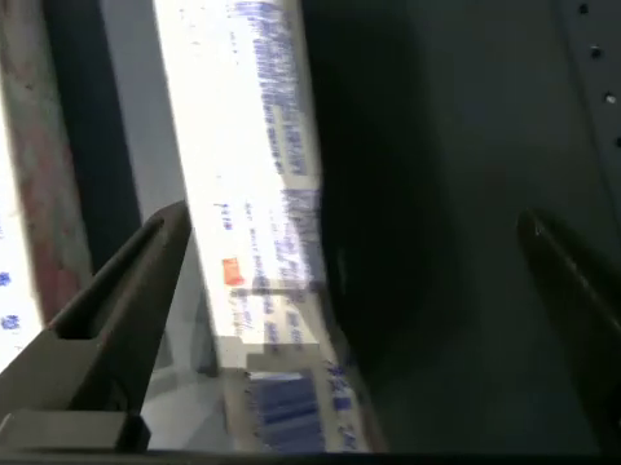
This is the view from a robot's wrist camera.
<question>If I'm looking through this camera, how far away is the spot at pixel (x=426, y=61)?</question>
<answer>221 mm</answer>
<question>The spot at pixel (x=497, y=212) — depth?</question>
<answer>217 mm</answer>
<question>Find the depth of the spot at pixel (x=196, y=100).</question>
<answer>120 mm</answer>
